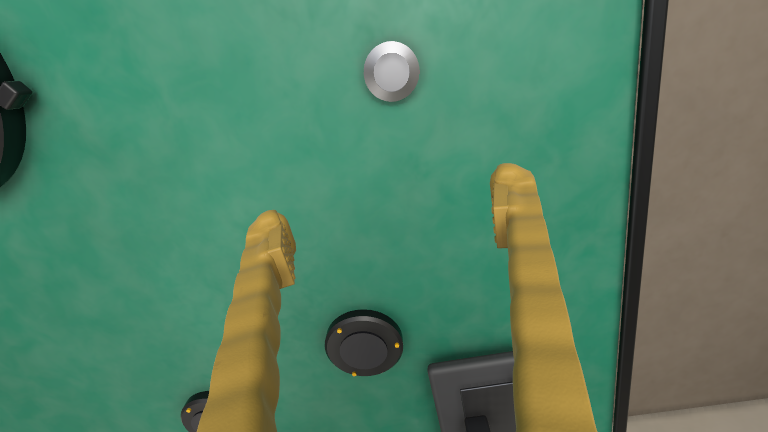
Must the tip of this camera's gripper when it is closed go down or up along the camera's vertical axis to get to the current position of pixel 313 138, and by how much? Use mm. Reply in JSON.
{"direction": "up", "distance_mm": 82}

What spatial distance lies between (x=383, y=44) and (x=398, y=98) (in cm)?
5.2

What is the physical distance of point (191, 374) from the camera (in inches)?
21.21

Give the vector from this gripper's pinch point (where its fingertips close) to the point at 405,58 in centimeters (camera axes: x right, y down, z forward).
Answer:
(1.9, -15.1, 17.2)

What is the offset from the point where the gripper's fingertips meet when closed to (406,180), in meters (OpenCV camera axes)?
(0.024, -0.038, 0.235)

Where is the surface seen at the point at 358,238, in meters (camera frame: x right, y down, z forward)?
(-0.032, 0.028, 0.441)

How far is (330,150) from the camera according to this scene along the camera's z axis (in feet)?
1.296

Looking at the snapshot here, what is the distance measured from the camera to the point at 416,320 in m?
0.493

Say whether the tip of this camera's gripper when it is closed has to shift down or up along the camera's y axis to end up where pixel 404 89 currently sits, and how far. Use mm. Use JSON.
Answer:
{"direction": "up", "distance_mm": 125}

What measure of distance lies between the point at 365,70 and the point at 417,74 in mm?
52

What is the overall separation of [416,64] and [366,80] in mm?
52

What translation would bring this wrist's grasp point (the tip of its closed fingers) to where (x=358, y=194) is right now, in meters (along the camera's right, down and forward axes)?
(-0.032, -0.022, 0.243)

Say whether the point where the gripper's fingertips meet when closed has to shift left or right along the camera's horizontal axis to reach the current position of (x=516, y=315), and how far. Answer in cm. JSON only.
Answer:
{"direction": "right", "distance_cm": 2.8}

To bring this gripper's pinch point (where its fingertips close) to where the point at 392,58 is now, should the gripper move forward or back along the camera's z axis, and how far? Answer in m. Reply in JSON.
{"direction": "forward", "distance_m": 0.175}

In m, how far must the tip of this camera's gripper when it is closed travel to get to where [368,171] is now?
0.237

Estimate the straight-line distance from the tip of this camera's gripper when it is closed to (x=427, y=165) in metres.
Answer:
0.239

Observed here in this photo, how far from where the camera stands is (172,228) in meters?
0.437

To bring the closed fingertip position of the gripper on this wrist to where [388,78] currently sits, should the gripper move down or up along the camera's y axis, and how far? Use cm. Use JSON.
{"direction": "up", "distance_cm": 13.5}

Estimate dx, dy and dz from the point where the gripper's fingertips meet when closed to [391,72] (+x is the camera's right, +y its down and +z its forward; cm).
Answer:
(0.5, -14.1, 18.1)

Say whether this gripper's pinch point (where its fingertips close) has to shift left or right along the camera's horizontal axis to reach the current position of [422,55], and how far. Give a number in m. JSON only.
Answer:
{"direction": "right", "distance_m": 0.036}
